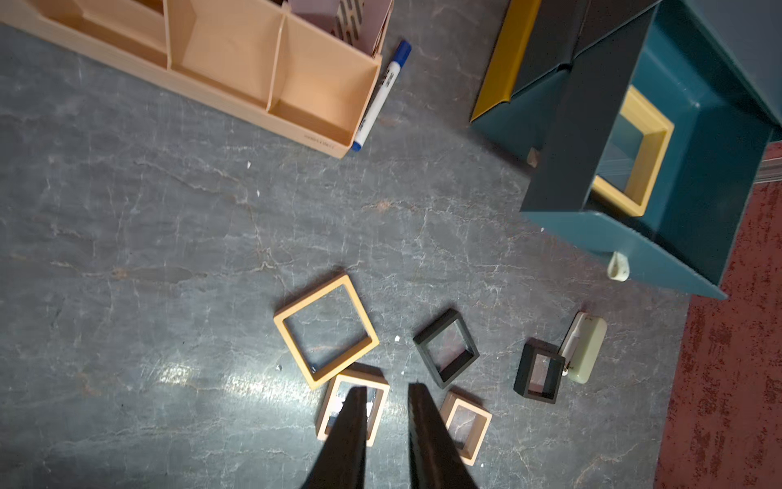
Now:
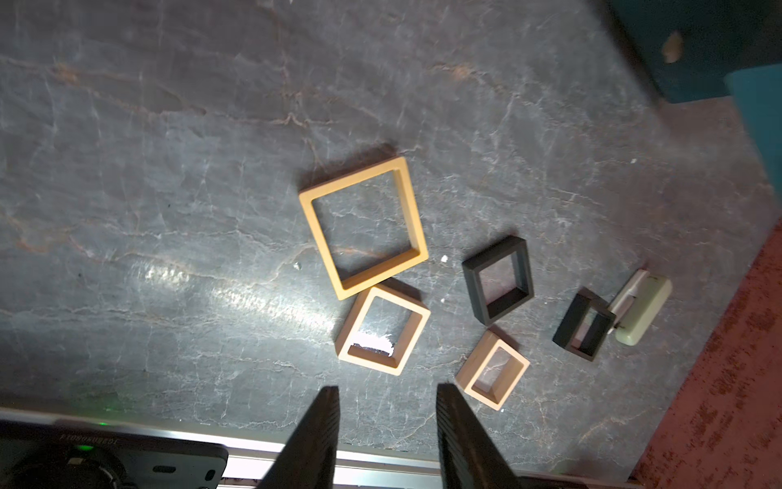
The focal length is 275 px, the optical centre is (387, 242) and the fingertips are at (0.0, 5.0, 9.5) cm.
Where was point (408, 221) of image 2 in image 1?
[359, 317]
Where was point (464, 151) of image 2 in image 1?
[396, 256]
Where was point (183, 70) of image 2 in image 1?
[191, 253]
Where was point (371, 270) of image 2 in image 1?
[336, 361]
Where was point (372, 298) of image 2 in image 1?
[338, 384]
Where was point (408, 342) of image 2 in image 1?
[376, 415]
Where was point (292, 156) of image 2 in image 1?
[267, 289]
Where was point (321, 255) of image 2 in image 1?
[294, 357]
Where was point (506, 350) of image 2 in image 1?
[466, 407]
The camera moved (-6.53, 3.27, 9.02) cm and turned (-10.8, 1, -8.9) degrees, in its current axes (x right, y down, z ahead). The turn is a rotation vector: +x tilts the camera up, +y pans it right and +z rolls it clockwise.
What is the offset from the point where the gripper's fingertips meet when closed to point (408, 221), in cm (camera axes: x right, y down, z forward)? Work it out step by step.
In image 1: (359, 317)
Lens distortion: small
With the camera's turn undone = (359, 317) rotated by (10.8, -1, 8.9) degrees = (348, 258)
Shift in x = 348 - 408 = -60 px
Pixels from centre = 348 - 387 = -39 px
Depth = (focal length · move right - pixels from centre · move ahead) / shift = (275 · (-6.53) - (-39) · 9.02) / (-60) = (-1795.75 - (-351.78)) / (-60) = -1443.97 / (-60) = 24.1 cm
Right of the camera ≈ 1.8 cm
Down from the camera ≈ -1.7 cm
Offset = (right, down, depth) - fingertips = (1.8, -1.7, 24.1) - (0.0, 5.0, 9.5) = (1.8, -6.7, 14.6) cm
Between the fingers? no
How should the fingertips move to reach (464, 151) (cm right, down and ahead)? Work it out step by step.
In image 1: (396, 256)
Lens distortion: small
With the camera's turn undone = (396, 256) rotated by (10.8, -1, 8.9) degrees = (393, 205)
Shift in x = 393 - 464 = -71 px
Pixels from centre = 393 - 387 = 6 px
Depth = (focal length · move right - pixels from centre · move ahead) / shift = (275 · (-6.53) - 6 · 9.02) / (-71) = (-1795.75 - 54.12) / (-71) = -1849.87 / (-71) = 26.1 cm
Right of the camera ≈ 7.3 cm
Down from the camera ≈ -8.1 cm
Offset = (right, down, depth) - fingertips = (7.3, -8.1, 26.1) - (0.0, 5.0, 9.5) = (7.3, -13.1, 16.6) cm
Between the fingers? no
